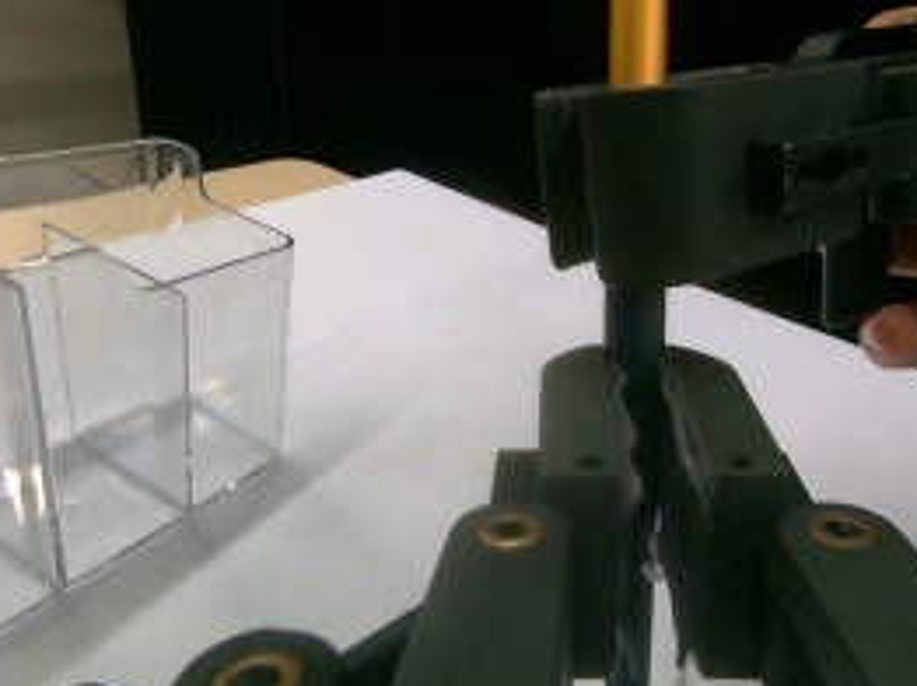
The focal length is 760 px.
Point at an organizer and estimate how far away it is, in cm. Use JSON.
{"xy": [50, 299], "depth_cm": 16.7}
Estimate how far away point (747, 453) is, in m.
0.07
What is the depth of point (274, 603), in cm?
22.0
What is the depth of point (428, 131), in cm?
106.1
